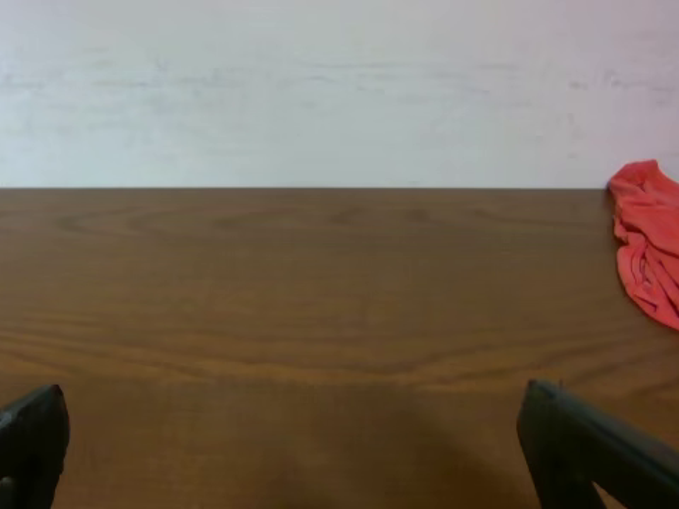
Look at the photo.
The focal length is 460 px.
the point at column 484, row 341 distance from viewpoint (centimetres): 36.7
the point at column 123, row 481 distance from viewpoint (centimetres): 25.1
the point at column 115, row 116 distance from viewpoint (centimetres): 55.1
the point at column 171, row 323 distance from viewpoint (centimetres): 37.0
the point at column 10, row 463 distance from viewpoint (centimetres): 7.1
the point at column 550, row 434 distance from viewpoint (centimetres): 8.9
